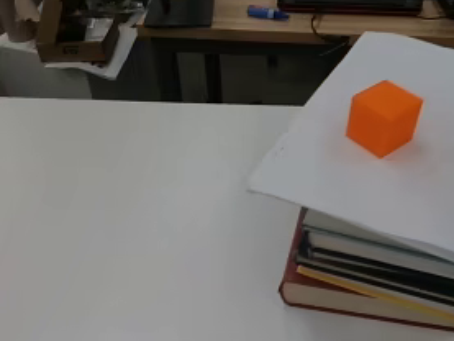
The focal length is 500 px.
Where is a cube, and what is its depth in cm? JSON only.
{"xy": [385, 110], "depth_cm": 38.5}
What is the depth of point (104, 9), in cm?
159.1
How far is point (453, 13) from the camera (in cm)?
119.7
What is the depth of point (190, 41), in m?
1.216
